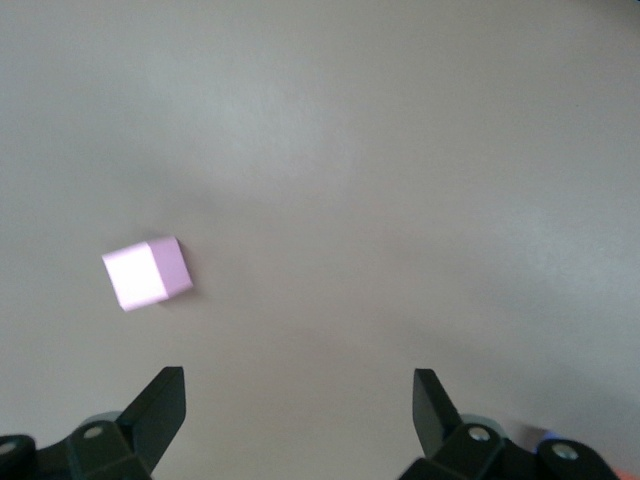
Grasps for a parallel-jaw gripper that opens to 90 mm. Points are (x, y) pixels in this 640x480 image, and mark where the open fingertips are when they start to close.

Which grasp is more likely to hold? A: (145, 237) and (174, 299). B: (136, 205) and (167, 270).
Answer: A

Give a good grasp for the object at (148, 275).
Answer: [[135, 239], [166, 303]]

